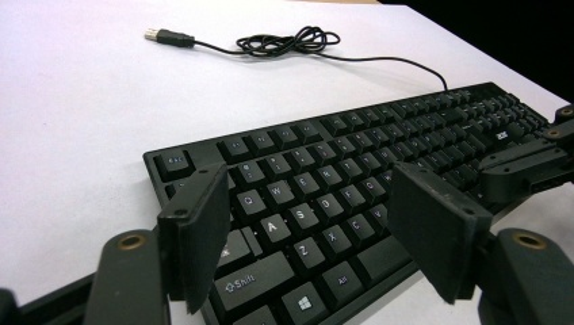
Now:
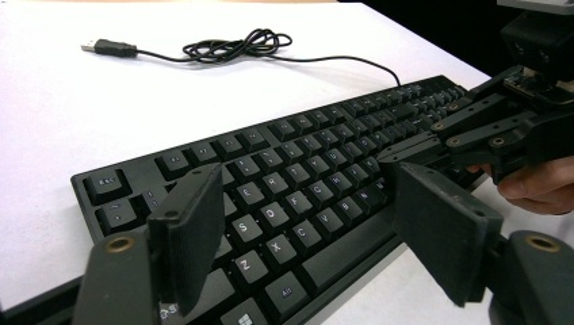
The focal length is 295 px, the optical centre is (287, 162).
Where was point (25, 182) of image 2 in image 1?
[99, 156]
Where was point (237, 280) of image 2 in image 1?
[295, 265]
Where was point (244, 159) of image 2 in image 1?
[300, 150]
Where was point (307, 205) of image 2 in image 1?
[361, 199]
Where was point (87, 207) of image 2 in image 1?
[157, 183]
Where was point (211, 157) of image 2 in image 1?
[269, 146]
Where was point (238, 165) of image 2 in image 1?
[294, 155]
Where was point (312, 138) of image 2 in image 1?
[363, 135]
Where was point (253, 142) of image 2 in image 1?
[308, 135]
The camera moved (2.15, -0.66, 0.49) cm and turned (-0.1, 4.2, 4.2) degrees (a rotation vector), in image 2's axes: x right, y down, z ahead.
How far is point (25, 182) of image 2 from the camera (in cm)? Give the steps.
In image 1: (99, 156)
Lens distortion: small
With the camera's turn undone = (99, 156) rotated by (0.1, -4.2, -4.2) degrees = (67, 170)
Disparity in x = 67 - 25 = 42 px
Pixels from centre = 67 - 287 = -220 px
Depth = (focal length * move right - pixels from centre * move ahead) / disparity = (295 * 2.15 - (-220) * 0.49) / 42 = (634.25 - (-107.8)) / 42 = 742.05 / 42 = 17.7 cm
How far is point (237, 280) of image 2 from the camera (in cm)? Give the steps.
In image 1: (295, 265)
Lens distortion: small
With the camera's turn undone = (295, 265) rotated by (0.1, -4.2, -4.2) degrees = (281, 264)
Disparity in x = 281 - 237 = 44 px
Pixels from centre = 281 - 287 = -6 px
Depth = (focal length * move right - pixels from centre * move ahead) / disparity = (295 * 2.15 - (-6) * 0.49) / 44 = (634.25 - (-2.94)) / 44 = 637.19 / 44 = 14.5 cm
